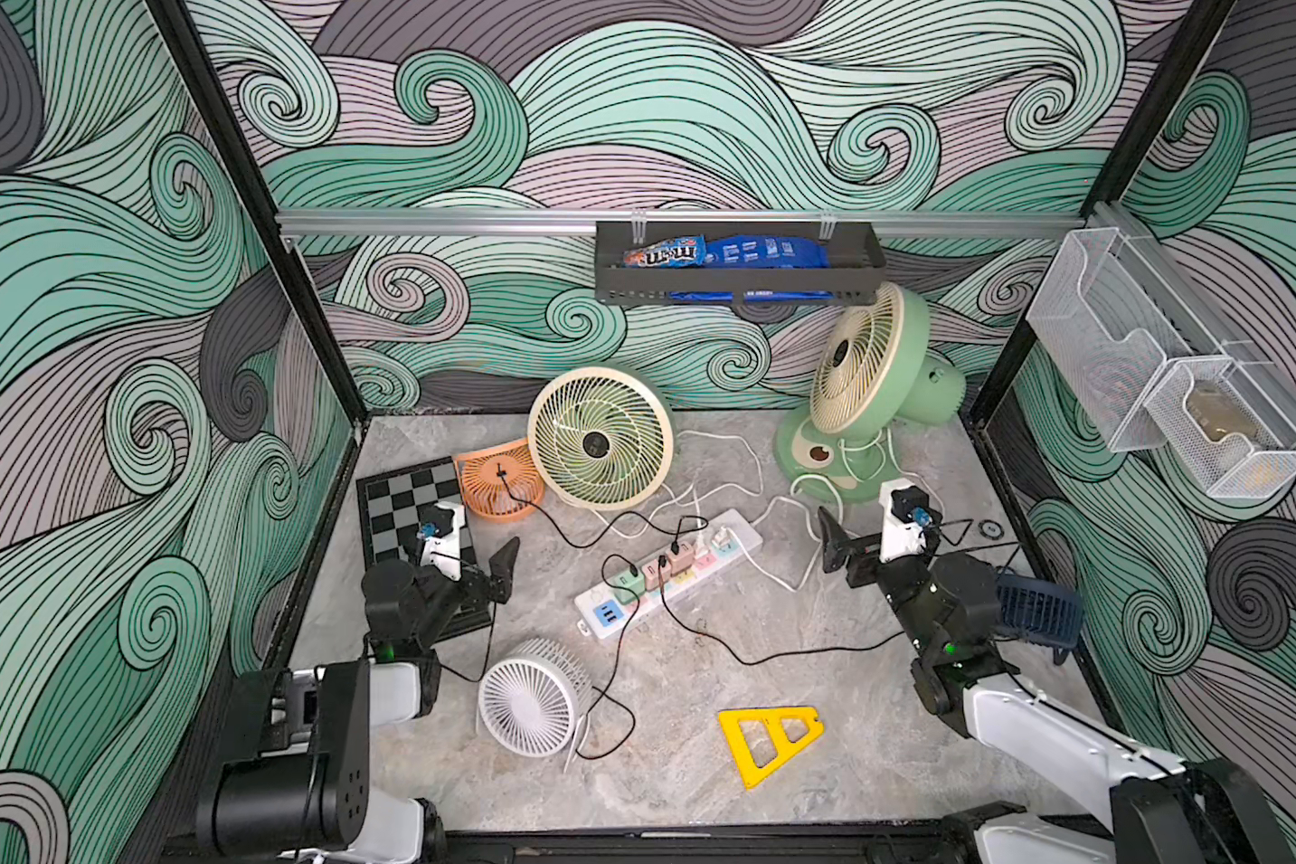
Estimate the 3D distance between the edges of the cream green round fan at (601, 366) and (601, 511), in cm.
23.0
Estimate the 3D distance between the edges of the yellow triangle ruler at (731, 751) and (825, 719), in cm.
13.1
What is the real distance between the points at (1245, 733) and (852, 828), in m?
0.450
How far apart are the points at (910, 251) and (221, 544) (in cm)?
108.5
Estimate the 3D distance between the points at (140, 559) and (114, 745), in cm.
19.5
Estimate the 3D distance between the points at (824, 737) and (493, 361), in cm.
83.7
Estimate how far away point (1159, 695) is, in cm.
85.9
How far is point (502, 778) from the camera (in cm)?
82.4
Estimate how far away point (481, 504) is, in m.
1.044
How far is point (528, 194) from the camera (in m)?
0.958
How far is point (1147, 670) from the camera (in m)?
0.882
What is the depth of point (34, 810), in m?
0.612
